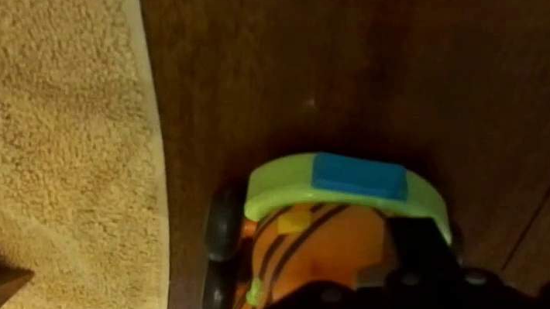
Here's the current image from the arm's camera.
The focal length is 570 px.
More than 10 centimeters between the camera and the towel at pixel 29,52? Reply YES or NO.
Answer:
YES
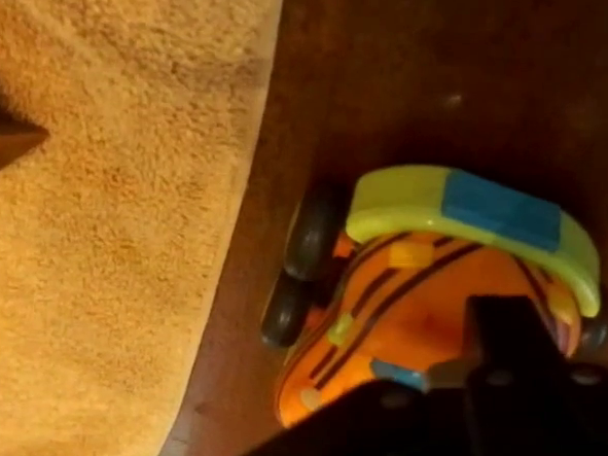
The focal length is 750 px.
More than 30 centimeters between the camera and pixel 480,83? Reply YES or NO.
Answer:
NO
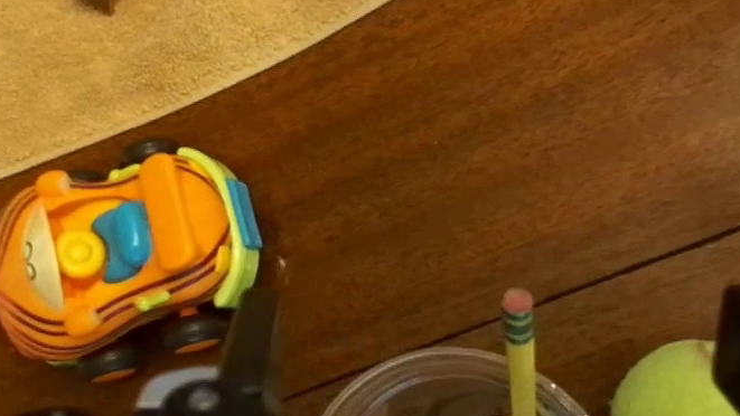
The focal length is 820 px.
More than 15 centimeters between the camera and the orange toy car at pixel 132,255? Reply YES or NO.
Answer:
YES
